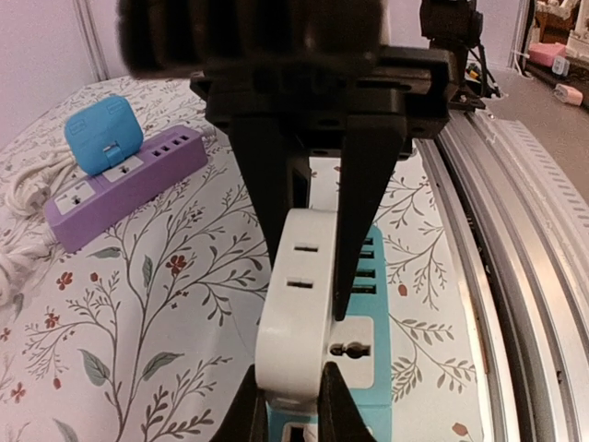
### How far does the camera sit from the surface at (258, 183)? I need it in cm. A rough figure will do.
11 cm

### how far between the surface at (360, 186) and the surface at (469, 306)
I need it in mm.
126 mm

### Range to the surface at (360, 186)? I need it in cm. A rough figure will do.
10 cm

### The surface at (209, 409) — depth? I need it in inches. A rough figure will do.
5 in

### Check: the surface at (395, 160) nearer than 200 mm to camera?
Yes

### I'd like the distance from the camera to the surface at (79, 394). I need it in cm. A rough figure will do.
13 cm

